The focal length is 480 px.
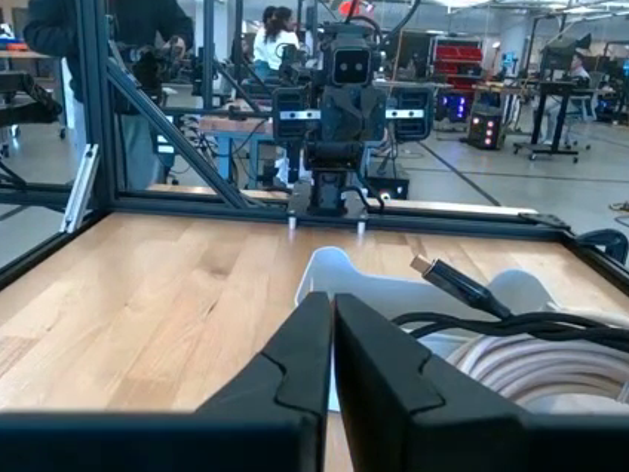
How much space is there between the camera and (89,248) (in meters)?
0.624

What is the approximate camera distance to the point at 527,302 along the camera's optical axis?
42.0cm

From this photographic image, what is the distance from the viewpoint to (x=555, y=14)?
4.346m

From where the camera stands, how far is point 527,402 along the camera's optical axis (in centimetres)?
29.7

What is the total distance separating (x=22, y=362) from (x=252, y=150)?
1761mm

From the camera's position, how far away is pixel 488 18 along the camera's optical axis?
4.427 m

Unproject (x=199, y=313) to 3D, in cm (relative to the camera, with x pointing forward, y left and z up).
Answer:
(48.5, 11.7, -7.9)

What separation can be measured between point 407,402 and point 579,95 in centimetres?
539.5

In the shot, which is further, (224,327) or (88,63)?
(88,63)

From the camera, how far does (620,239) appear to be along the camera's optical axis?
715 mm

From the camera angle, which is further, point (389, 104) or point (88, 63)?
point (88, 63)

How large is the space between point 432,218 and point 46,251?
1.887 ft

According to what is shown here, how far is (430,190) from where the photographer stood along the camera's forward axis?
11.530ft

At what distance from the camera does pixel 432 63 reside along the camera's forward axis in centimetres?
448.4

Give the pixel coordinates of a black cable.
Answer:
(528, 330)

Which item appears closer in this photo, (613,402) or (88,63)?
(613,402)

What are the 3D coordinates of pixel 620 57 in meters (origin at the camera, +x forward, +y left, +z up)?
(4.528, -2.802, 1.641)

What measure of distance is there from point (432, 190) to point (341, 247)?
9.671 feet
